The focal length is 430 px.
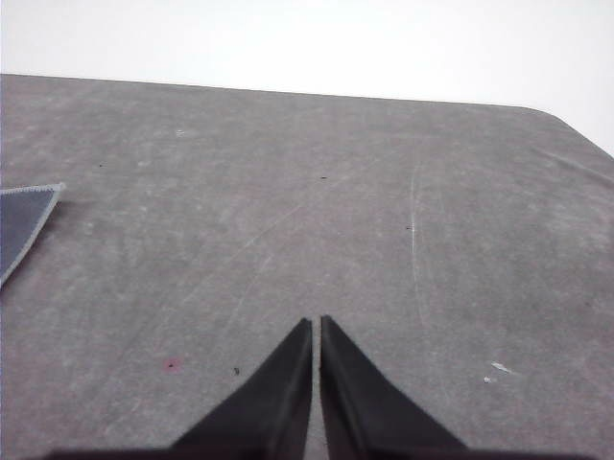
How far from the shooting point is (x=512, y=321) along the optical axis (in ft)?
0.96

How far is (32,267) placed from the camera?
0.999ft

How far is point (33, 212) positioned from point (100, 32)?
1.344 ft

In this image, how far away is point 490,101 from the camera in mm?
712

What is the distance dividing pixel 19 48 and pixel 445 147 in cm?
64.2

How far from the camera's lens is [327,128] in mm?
572

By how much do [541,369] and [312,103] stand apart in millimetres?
497

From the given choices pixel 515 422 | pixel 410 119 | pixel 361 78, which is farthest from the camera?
pixel 361 78

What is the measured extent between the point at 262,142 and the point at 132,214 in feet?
0.65

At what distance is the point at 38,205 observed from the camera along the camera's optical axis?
1.202 ft

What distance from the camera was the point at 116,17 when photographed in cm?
63.5

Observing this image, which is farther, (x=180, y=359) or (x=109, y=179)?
(x=109, y=179)

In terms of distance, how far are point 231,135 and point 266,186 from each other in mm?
136

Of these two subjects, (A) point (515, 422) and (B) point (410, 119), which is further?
(B) point (410, 119)

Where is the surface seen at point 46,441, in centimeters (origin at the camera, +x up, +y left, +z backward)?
(-10.0, 12.6, -20.4)

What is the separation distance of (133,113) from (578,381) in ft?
1.81

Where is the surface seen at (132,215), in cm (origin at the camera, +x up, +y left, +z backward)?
(1.2, 15.4, -36.9)

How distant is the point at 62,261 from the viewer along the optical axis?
1.027ft

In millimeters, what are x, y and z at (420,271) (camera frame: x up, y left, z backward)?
(-33, -81, -332)

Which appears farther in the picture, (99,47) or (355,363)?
(99,47)

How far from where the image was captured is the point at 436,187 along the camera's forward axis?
45.1 centimetres

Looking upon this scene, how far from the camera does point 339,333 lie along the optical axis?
0.373 ft

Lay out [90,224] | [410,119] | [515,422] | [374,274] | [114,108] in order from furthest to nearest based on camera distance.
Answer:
[410,119], [114,108], [90,224], [374,274], [515,422]
